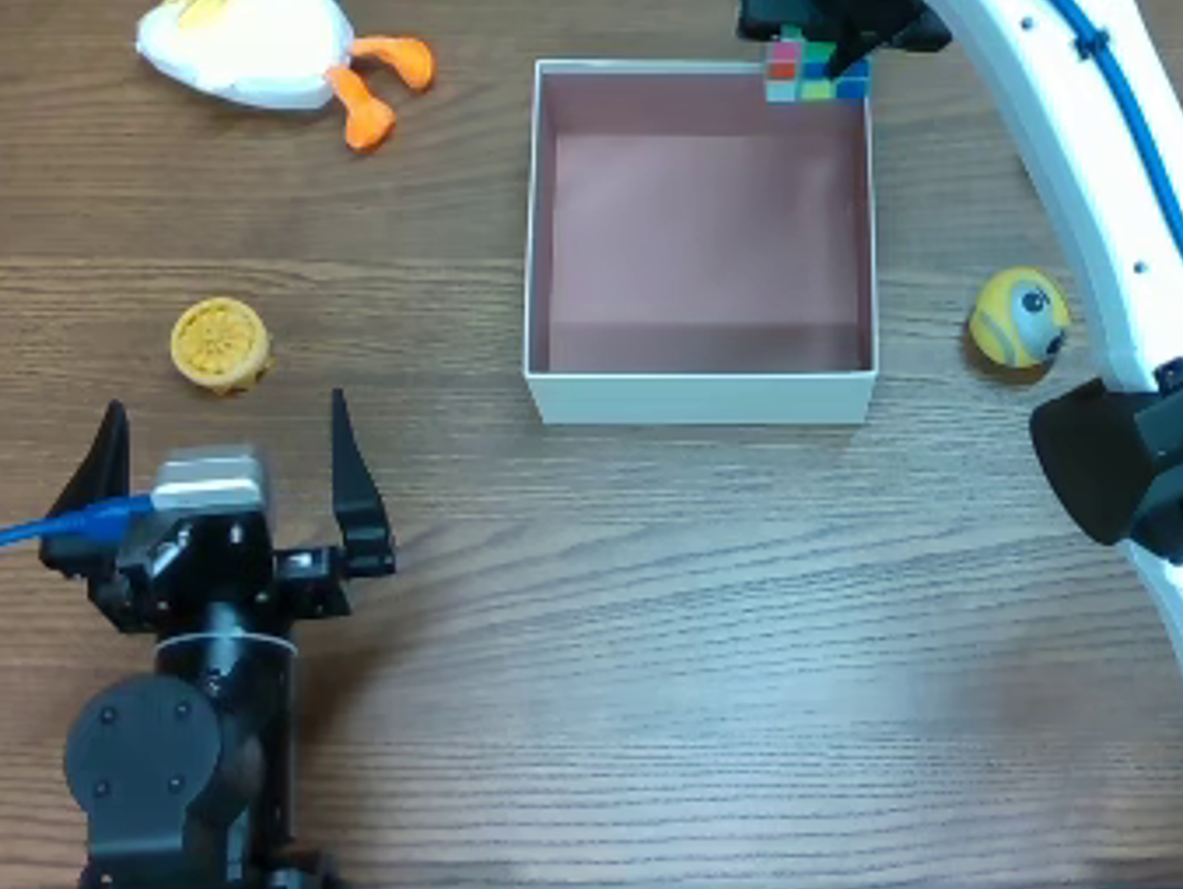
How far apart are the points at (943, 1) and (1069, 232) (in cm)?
9.5
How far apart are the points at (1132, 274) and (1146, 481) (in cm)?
7.3
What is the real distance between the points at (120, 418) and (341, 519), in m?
0.124
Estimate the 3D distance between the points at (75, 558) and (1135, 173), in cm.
47.6
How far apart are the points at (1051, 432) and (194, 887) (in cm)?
38.6
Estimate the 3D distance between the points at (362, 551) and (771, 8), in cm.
30.9
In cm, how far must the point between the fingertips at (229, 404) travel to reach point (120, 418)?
4.8
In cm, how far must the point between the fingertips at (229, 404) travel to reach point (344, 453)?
7.1
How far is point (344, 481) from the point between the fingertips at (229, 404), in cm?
8.3
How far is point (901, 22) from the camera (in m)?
0.723
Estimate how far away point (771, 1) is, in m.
0.714
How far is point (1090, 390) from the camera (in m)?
0.631
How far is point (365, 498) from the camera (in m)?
0.708
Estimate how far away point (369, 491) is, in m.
0.711
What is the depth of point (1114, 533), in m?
0.621
